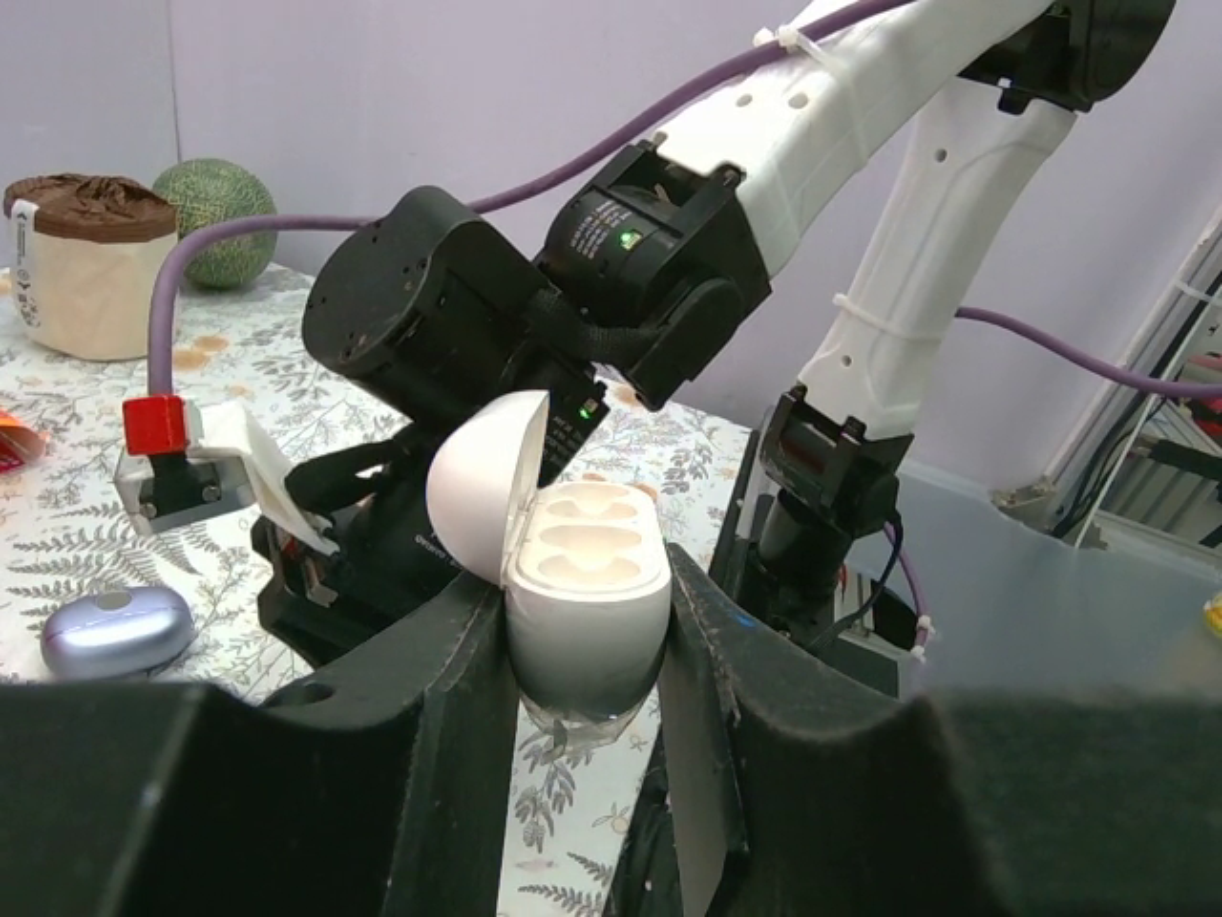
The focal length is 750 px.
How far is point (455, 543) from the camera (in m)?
0.110
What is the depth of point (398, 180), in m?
0.807
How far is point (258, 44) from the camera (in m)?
0.785
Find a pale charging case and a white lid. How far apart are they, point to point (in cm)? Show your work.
Pale charging case: at (575, 553), depth ≈ 11.1 cm
White lid: at (482, 491), depth ≈ 10.8 cm
Difference across the image ≈ 1.6 cm
Depth difference = 11.1 - 10.8 = 0.3 cm
Distance = sqrt(difference across the image^2 + depth difference^2) = sqrt(1.6^2 + 0.3^2) = 1.6 cm
